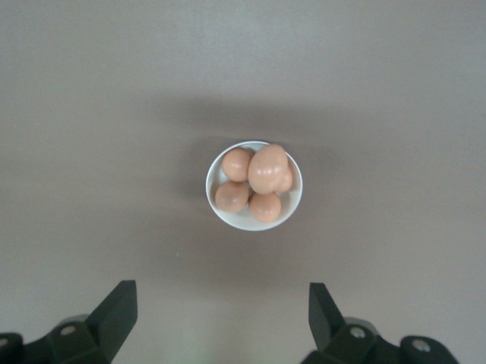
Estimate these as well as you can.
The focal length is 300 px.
Determine whether the gripper is lined up with the smooth orange-brown egg at (231,193) to a tolerance of 0.01 m.
[a] Yes
[b] No
b
Figure out the distance from the fingertips to the white bowl at (241,220).
[a] 0.132 m
[b] 0.221 m
[c] 0.047 m
[d] 0.079 m
b
What's the distance from my viewpoint to the smooth orange-brown egg at (231,193)?
[a] 0.080 m
[b] 0.038 m
[c] 0.362 m
[d] 0.170 m
c
